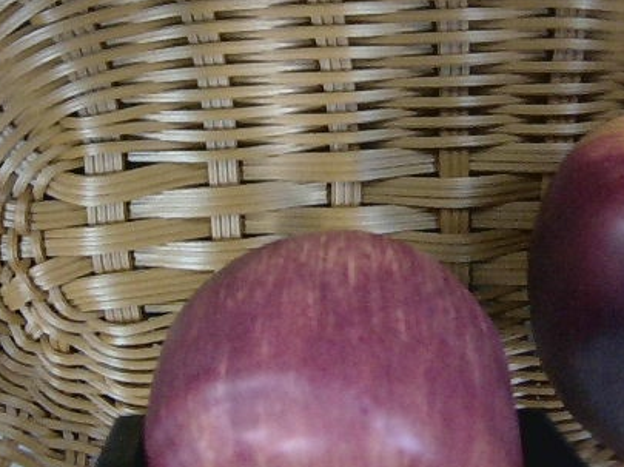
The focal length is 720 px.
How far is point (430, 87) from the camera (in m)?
0.198
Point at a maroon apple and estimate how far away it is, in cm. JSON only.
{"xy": [330, 409], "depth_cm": 11.6}
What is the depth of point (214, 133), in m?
0.197
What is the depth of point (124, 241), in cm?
20.6
